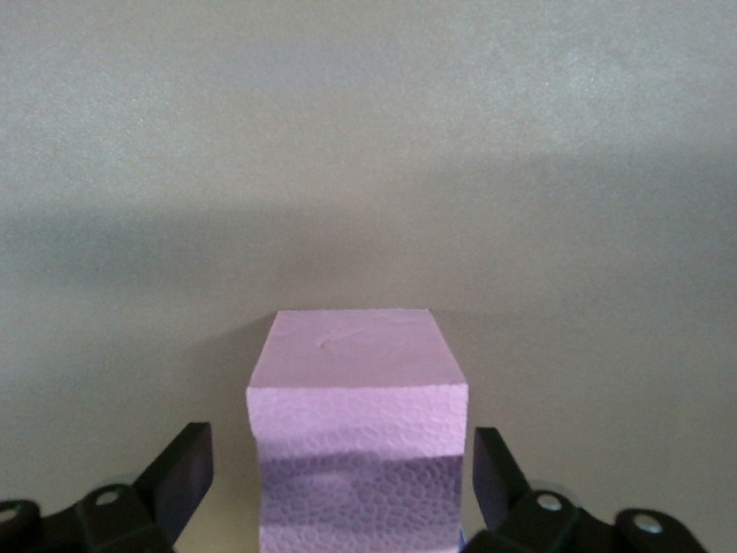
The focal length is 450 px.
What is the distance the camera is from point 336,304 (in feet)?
0.575

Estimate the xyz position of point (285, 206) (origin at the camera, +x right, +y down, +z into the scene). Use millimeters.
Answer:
(-32, -28, 165)

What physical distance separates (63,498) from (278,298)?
0.134m

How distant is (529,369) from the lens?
184mm

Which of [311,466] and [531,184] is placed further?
[531,184]

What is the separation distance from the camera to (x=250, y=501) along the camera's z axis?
19.8cm

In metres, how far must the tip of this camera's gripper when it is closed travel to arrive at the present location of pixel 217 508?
0.079

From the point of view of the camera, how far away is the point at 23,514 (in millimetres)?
97

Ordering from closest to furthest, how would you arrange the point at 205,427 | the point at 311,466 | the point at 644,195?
the point at 311,466 < the point at 205,427 < the point at 644,195

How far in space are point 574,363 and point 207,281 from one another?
151 millimetres

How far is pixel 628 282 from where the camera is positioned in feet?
0.577

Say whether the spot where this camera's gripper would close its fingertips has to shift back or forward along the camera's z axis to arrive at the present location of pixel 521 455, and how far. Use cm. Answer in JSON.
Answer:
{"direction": "forward", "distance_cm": 3.1}

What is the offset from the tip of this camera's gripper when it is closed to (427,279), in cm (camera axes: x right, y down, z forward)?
(3.2, -6.3, 0.9)

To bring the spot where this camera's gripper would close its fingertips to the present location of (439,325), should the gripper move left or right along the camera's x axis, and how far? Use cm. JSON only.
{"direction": "right", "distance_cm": 3.7}

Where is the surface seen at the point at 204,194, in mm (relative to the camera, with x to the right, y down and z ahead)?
(-61, -32, 163)

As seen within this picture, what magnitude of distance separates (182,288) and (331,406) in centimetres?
8.8

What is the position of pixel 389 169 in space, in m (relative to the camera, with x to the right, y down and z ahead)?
(0.006, -0.041, 0.163)

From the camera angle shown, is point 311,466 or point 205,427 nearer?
point 311,466

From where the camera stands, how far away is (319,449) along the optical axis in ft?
0.398

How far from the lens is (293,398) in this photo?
0.117 metres

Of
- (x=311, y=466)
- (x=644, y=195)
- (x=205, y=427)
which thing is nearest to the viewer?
(x=311, y=466)

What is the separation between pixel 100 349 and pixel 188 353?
35mm

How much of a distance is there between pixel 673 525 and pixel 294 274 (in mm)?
134

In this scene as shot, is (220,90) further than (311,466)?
Yes

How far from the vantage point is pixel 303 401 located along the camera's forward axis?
11.7 cm

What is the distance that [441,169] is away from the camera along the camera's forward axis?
0.163 meters

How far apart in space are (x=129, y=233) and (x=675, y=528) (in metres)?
0.185
